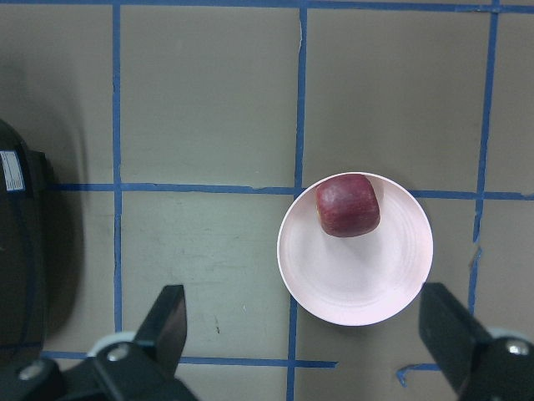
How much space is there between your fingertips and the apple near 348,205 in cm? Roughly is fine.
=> 30 cm
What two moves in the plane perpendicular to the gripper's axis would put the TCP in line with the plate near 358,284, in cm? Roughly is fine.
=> right: 9 cm, then down: 15 cm
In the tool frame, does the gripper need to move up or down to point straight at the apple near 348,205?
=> down
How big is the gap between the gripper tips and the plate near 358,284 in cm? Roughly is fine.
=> 38 cm
